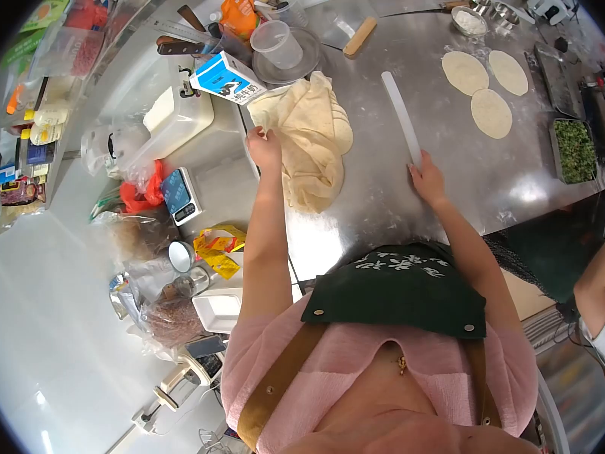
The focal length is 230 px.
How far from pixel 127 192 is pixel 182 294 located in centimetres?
43.4

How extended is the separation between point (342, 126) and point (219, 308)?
761 mm

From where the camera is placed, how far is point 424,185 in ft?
1.468

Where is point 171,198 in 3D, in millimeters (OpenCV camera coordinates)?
(-460, -104, 716)

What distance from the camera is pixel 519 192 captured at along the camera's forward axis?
0.418 m

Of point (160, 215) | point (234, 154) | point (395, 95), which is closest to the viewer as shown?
point (395, 95)

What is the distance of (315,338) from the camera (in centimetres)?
24.4

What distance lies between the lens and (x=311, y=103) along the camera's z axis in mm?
502

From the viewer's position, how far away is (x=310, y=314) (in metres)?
0.271

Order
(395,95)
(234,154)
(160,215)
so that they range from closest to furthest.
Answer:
1. (395,95)
2. (234,154)
3. (160,215)

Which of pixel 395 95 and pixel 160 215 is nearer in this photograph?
pixel 395 95

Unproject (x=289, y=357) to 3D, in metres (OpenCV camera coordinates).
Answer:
(-0.015, 0.144, 0.228)

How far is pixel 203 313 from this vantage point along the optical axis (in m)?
0.755

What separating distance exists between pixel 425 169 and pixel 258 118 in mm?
452

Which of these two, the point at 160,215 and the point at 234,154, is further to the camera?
the point at 160,215

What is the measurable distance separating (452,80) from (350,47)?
0.279 meters

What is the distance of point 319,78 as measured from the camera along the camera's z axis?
19.29 inches

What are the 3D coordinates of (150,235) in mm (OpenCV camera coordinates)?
(-537, 26, 689)

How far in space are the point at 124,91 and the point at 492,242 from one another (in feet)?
4.992

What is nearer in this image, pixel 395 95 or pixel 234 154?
pixel 395 95

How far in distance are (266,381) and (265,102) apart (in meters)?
0.620

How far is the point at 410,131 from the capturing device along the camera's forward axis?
1.534ft

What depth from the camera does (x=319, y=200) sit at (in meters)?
0.563
